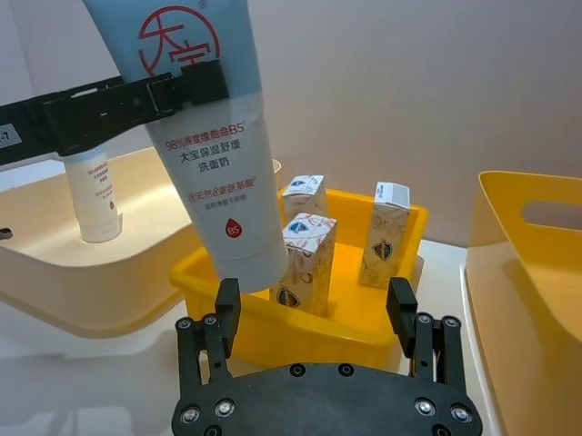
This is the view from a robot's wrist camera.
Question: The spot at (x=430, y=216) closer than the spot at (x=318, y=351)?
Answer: nope

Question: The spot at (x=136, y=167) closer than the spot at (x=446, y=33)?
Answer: nope

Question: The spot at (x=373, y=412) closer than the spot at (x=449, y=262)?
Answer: yep

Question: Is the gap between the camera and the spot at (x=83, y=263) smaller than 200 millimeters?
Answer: nope

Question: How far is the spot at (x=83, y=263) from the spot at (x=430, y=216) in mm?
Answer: around 446 millimeters

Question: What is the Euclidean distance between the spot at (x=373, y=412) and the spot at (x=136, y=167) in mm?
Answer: around 557 millimeters

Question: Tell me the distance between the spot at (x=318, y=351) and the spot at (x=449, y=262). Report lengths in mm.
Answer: around 268 millimeters

